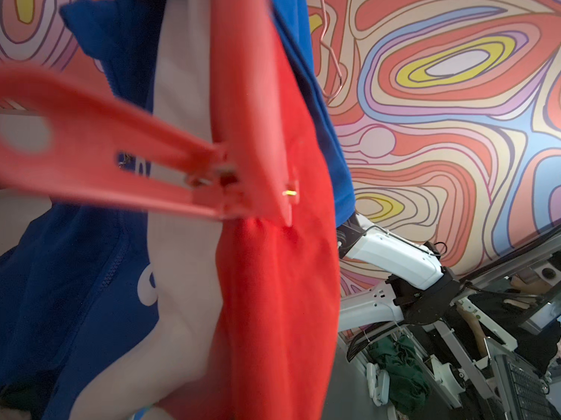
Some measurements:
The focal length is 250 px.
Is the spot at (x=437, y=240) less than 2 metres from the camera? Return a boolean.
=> true
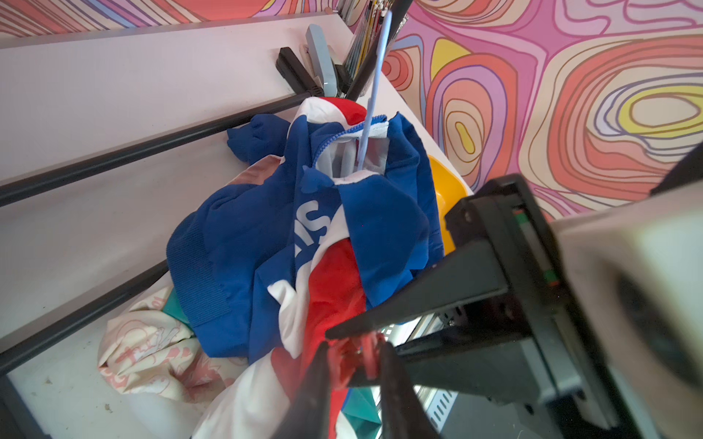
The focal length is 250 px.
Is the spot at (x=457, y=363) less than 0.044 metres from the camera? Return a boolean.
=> false
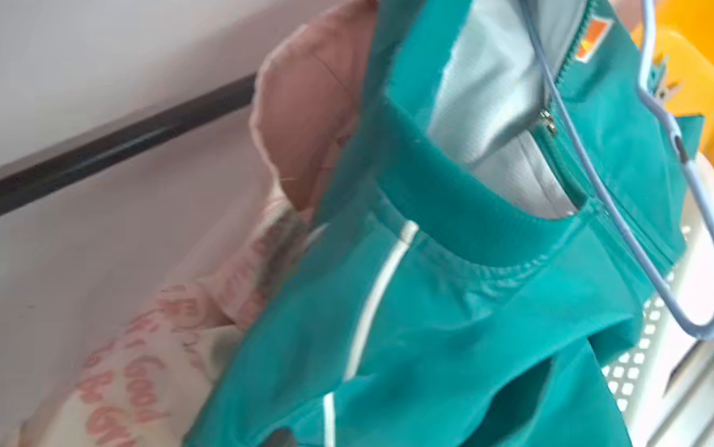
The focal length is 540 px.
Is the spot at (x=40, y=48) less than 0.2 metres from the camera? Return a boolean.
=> false
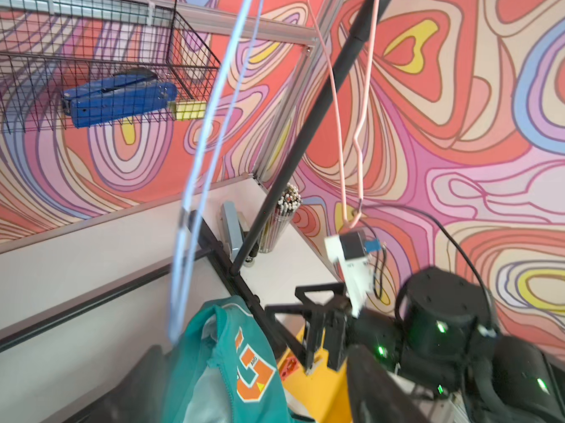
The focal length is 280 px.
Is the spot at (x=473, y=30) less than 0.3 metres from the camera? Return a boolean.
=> false
